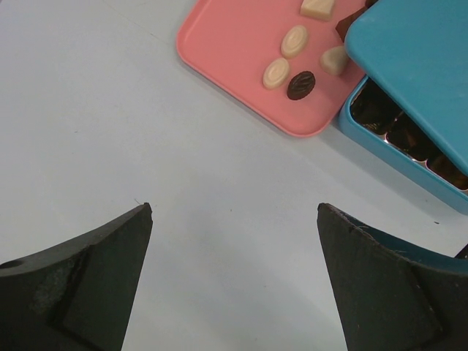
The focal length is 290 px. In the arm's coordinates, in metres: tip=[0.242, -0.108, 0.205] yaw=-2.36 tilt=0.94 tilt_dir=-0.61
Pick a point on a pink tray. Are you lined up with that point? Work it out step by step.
Pink tray: at (229, 39)
Spot straight below the gripper: (274, 199)
Offset right in the picture ~ -0.052 m
Offset up in the picture ~ 0.198 m
Picture right, in the arm's axes = (cos(yaw), sin(yaw)) = (cos(-2.36), sin(-2.36)) = (-0.710, -0.704)
Picture up, in the arm's axes = (-sin(yaw), cos(yaw)) = (0.704, -0.710)
Move = offset right * picture right + offset up * picture up = -0.052 * (-0.710, -0.704) + 0.198 * (0.704, -0.710) = (0.176, -0.104) m
Target = tip + move = (0.242, -0.108) + (0.176, -0.104) = (0.418, -0.212) m
Distance to move = sqrt(0.176**2 + (-0.104)**2) = 0.204 m
Lined up (within 0.02 m)? 0.204 >= 0.02, so no
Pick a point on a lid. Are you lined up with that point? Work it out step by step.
Lid: at (408, 43)
Spot straight below the gripper: (274, 199)
Offset right in the picture ~ 0.128 m
Offset up in the picture ~ 0.140 m
Picture right, in the arm's axes = (cos(yaw), sin(yaw)) = (cos(-2.36), sin(-2.36)) = (-0.710, -0.704)
Picture up, in the arm's axes = (-sin(yaw), cos(yaw)) = (0.704, -0.710)
Move = offset right * picture right + offset up * picture up = 0.128 * (-0.710, -0.704) + 0.140 * (0.704, -0.710) = (0.008, -0.190) m
Target = tip + move = (0.242, -0.108) + (0.008, -0.190) = (0.250, -0.298) m
Distance to move = sqrt(0.008**2 + (-0.190)**2) = 0.190 m
Lined up (within 0.02 m)? 0.190 >= 0.02, so no
